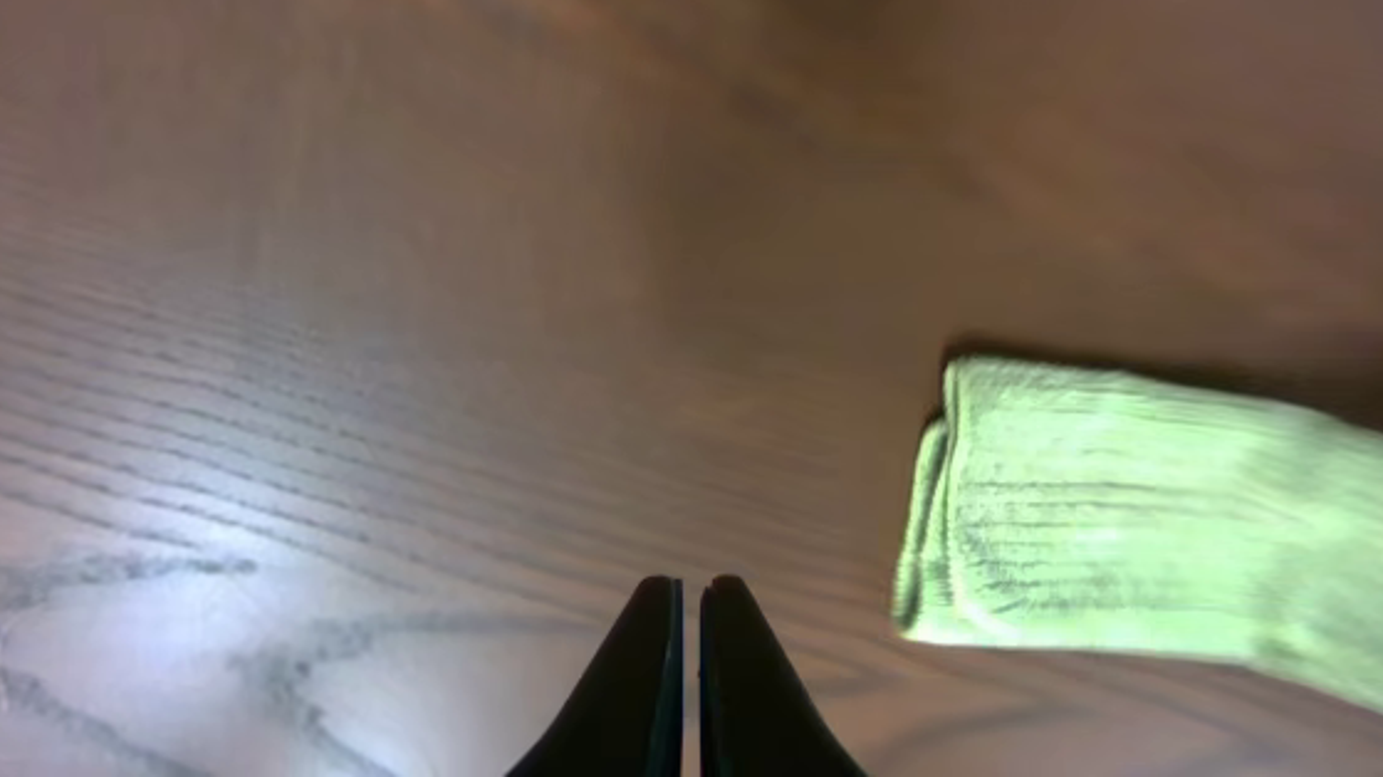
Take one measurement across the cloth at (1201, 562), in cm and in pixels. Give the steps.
Actual span ≈ 11.4 cm
Edge pixels: (1184, 657), (1232, 397)
Apparent span = sqrt((1232 - 1184)^2 + (657 - 397)^2) = 264 px
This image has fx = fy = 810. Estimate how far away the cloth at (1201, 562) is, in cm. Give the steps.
Depth = focal length * actual span / apparent span = 810 * 11.4 / 264 = 35.0 cm
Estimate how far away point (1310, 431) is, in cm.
35.2
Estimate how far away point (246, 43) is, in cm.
24.1
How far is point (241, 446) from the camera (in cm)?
24.7
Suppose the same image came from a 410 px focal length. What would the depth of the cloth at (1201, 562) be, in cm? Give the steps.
Depth = focal length * actual span / apparent span = 410 * 11.4 / 264 = 17.7 cm
